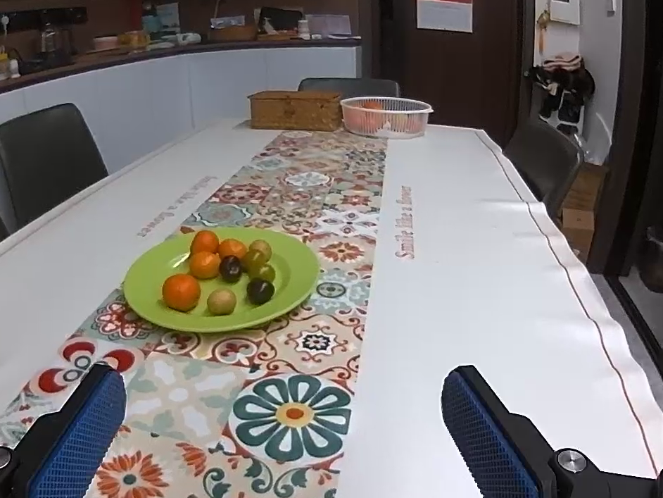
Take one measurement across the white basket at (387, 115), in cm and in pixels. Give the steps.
Real span ≈ 23.5 cm
Edges: (341, 115), (428, 119)
Span in pixels = √((428 − 341)² + (119 − 115)²) = 87 px
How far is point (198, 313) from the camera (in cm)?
43.0
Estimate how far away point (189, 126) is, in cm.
216.2
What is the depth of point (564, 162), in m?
0.65
